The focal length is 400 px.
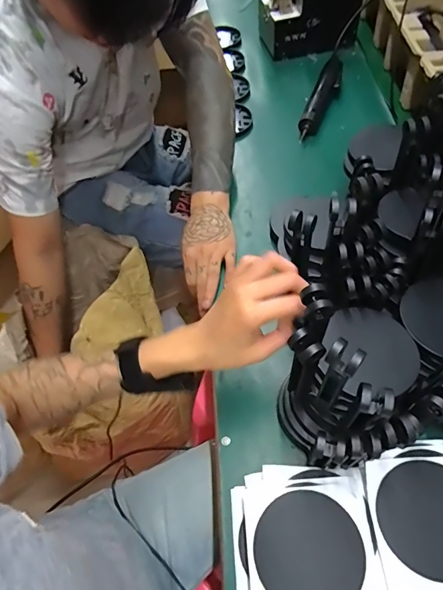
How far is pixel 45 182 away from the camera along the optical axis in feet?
2.084

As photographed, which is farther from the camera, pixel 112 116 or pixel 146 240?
pixel 146 240

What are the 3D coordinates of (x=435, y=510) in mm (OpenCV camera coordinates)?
(196, 197, 367)

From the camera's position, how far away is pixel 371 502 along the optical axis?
374mm

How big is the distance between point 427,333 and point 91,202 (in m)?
0.662

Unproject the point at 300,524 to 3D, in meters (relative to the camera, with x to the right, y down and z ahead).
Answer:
(0.072, 0.211, 0.368)

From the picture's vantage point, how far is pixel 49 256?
65.9 cm

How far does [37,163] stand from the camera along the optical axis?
0.606 meters

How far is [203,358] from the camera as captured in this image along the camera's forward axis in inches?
14.49

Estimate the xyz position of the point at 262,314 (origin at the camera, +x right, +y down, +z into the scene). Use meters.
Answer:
(0.035, 0.017, 0.338)

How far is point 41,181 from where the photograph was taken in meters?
0.623

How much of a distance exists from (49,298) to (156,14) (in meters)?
0.457

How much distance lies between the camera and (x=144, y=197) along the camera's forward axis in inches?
31.54

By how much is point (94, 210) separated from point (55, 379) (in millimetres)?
502

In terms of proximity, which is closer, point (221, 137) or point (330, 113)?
point (221, 137)

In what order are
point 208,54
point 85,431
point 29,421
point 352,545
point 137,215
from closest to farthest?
point 352,545 < point 29,421 < point 208,54 < point 85,431 < point 137,215

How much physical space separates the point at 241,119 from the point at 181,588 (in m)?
0.740

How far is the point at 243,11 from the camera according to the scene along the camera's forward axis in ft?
3.230

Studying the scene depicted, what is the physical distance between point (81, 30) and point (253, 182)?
0.314 metres

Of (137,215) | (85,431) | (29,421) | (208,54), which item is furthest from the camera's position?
(137,215)

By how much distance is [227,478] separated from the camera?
1.393ft

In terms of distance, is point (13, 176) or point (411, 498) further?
point (13, 176)

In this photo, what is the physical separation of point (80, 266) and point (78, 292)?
0.215 ft
